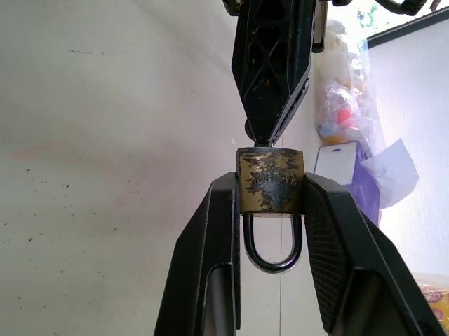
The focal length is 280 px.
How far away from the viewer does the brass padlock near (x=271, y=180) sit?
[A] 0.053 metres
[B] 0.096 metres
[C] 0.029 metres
B

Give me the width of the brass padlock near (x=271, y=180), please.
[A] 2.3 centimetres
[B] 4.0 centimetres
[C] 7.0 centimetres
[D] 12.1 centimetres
A

